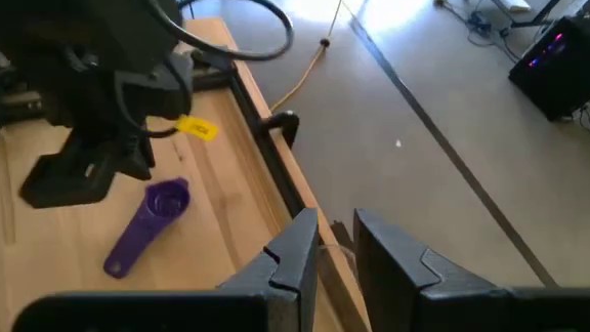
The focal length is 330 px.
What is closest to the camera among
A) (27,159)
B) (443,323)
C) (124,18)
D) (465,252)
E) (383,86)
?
(443,323)

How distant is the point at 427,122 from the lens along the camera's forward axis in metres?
1.936

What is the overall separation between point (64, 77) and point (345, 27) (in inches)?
90.08

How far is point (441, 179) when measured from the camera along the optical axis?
67.57 inches

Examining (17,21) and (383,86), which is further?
(383,86)

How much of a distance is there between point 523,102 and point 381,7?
1258mm

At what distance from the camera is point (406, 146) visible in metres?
1.796

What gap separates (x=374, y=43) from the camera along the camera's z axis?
2248 mm

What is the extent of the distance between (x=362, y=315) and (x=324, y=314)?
46mm

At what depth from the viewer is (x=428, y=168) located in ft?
5.717

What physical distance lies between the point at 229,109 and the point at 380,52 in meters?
1.913

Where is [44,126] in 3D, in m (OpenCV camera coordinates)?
(-0.343, -0.054, 0.462)

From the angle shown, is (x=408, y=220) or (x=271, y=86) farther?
(x=271, y=86)

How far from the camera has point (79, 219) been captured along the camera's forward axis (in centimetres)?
40.8

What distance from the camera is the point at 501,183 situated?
1786mm

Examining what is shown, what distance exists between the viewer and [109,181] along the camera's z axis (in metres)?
0.248

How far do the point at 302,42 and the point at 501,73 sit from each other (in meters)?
1.541

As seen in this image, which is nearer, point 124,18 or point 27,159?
point 124,18

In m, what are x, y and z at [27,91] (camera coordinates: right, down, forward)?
(-0.375, -0.104, 0.474)

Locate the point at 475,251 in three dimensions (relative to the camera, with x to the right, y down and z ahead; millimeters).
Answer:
(850, 402, 1520)

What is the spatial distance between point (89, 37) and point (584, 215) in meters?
2.397

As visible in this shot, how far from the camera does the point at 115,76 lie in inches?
9.89

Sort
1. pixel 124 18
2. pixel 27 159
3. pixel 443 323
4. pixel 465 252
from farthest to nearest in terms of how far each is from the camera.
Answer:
pixel 465 252, pixel 27 159, pixel 124 18, pixel 443 323
